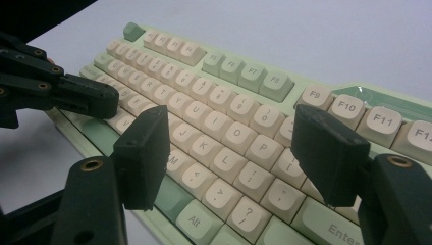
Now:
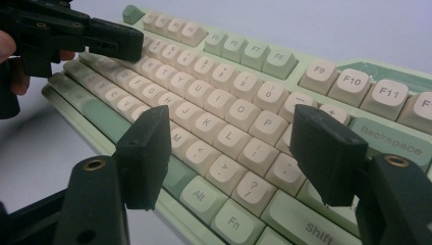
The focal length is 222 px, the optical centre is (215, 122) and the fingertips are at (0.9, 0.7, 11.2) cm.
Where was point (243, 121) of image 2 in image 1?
[239, 145]
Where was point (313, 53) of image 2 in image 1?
[308, 76]
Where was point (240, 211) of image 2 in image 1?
[235, 239]
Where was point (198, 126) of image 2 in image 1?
[195, 149]
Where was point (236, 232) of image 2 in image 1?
out of view
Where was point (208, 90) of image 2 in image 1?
[205, 112]
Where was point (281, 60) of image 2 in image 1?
[277, 83]
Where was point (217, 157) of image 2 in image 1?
[213, 182]
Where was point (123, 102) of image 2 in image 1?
[122, 122]
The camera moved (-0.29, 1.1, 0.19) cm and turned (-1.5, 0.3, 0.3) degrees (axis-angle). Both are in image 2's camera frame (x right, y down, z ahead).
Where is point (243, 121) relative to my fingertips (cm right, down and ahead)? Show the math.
Match in image 1: (239, 145)
Lens distortion: small
Corrected for the turn = (239, 145) rotated by (1.5, -0.3, -0.3) degrees = (238, 139)
Disparity in y = 139 - 121 = 18 px
Pixels from centre = 139 - 122 = 17 px
Depth = (focal length × move down - pixels from centre × move ahead) / disparity = (222 × 1.1 - 17 × 0.19) / 18 = (244.2 - 3.23) / 18 = 240.97 / 18 = 13.4 cm
Right of the camera = (x - centre x) × depth / focal length = (243 - 215) × 13.4 / 222 = 1.7 cm
Down from the camera = (y - centre y) × depth / focal length = (121 - 122) × 13.4 / 222 = -0.1 cm
Offset = (right, down, depth) - fingertips = (1.7, -0.1, 13.4) - (0.9, 0.7, 11.2) = (0.8, -0.8, 2.2) cm
Between the fingers? no
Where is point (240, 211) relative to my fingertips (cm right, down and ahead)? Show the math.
Match in image 1: (235, 239)
Lens distortion: small
Corrected for the turn = (235, 239) rotated by (1.5, -0.3, -0.3) degrees = (234, 232)
Disparity in y = 232 - 211 = 21 px
Pixels from centre = 232 - 122 = 110 px
Depth = (focal length × move down - pixels from centre × move ahead) / disparity = (222 × 1.1 - 110 × 0.19) / 21 = (244.2 - 20.9) / 21 = 223.3 / 21 = 10.6 cm
Right of the camera = (x - centre x) × depth / focal length = (240 - 215) × 10.6 / 222 = 1.2 cm
Down from the camera = (y - centre y) × depth / focal length = (211 - 122) × 10.6 / 222 = 4.2 cm
Offset = (right, down, depth) - fingertips = (1.2, 4.2, 10.6) - (0.9, 0.7, 11.2) = (0.3, 3.5, -0.6) cm
Between the fingers? no
